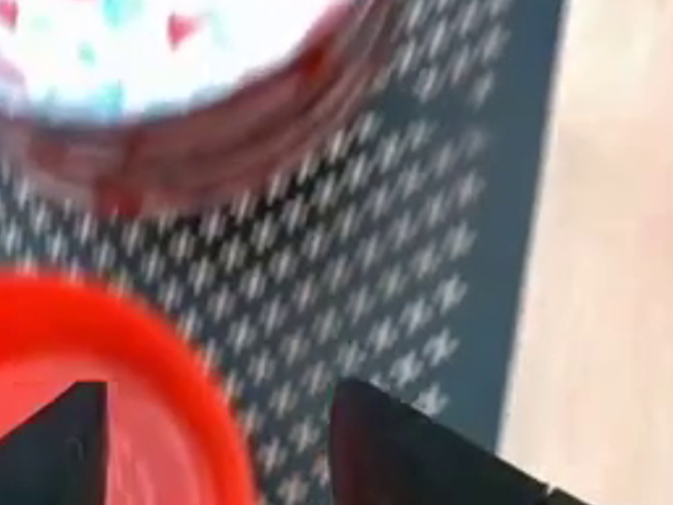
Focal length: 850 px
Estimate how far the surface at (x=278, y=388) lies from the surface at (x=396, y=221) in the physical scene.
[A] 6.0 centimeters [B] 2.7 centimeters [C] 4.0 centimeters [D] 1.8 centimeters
[A] 6.0 centimeters
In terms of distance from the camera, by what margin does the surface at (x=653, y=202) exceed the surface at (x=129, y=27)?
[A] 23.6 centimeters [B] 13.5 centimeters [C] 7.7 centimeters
[A] 23.6 centimeters
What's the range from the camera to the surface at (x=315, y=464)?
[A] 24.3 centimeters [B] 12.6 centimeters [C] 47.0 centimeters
[A] 24.3 centimeters
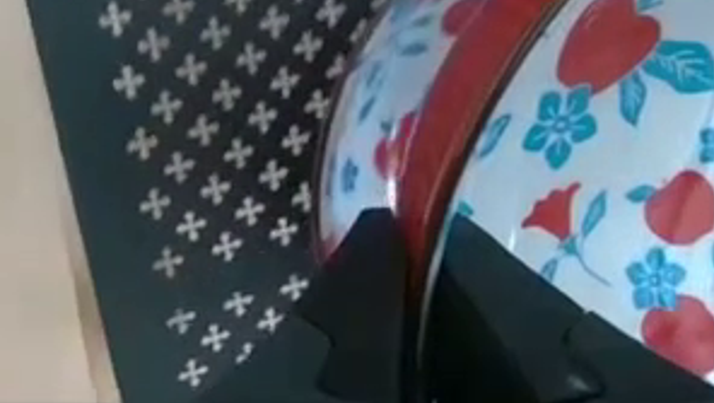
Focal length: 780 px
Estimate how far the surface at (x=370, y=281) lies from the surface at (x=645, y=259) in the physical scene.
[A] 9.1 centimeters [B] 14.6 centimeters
[A] 9.1 centimeters
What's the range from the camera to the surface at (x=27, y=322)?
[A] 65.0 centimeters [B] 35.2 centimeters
[B] 35.2 centimeters
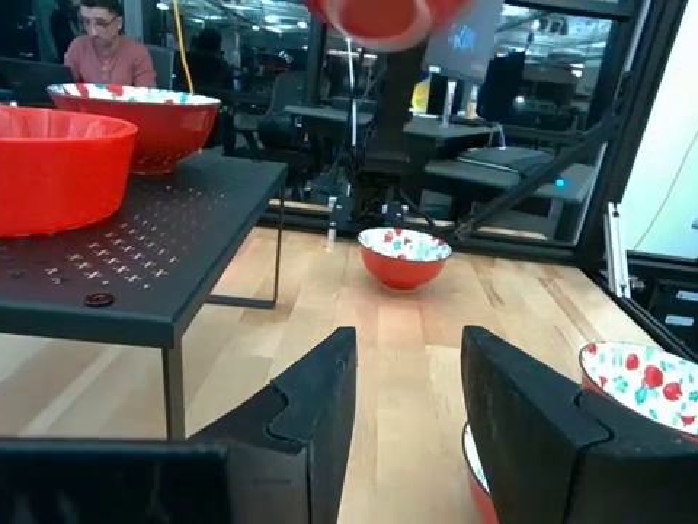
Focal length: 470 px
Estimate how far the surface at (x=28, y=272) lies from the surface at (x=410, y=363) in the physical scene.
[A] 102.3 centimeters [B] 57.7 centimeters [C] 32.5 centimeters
[C] 32.5 centimeters
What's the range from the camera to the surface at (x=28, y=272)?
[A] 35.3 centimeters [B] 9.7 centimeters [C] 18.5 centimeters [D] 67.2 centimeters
[C] 18.5 centimeters
